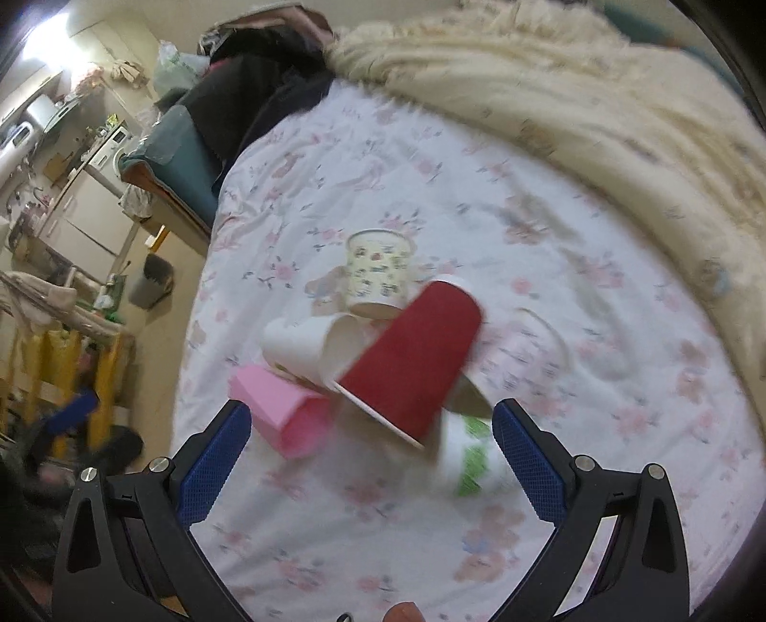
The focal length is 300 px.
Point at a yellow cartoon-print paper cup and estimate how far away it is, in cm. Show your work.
Pixel: (378, 253)
Edges: (370, 318), (383, 229)
Span in pixels = √((383 − 370)² + (318 − 229)²) = 90 px
Physical span ≈ 8.4 cm
Depth = focal length × physical span / span in pixels = 300 × 8.4 / 90 = 28.0 cm
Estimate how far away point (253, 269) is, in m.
0.373
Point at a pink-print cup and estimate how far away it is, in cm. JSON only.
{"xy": [291, 415], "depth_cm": 22.5}
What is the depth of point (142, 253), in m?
1.630
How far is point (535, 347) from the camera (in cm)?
18.7
